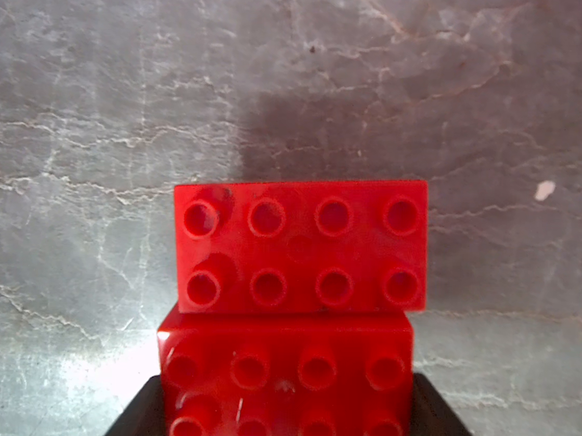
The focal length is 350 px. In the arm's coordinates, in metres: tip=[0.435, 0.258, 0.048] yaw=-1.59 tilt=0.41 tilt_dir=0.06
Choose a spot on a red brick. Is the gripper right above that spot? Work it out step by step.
Red brick: pixel (285, 358)
Spot straight below the gripper: (291, 399)
Gap right in the image ~ -0.001 m
Gap up in the image ~ 0.015 m
Image right, in the arm's axes = (cos(yaw), sin(yaw)) = (cos(-1.59), sin(-1.59)) = (-0.019, -1.000)
Image up, in the arm's axes = (-sin(yaw), cos(yaw)) = (1.000, -0.019)
Move = gap right * image right + gap up * image up = -0.001 * (-0.019, -1.000) + 0.015 * (1.000, -0.019) = (0.015, 0.001) m
Goal = tip + move = (0.435, 0.258) + (0.015, 0.001) = (0.450, 0.259) m
Length of the move = sqrt(0.015**2 + 0.001**2) = 0.015 m
Lined up (within 0.02 m)? 0.015 < 0.02, so yes
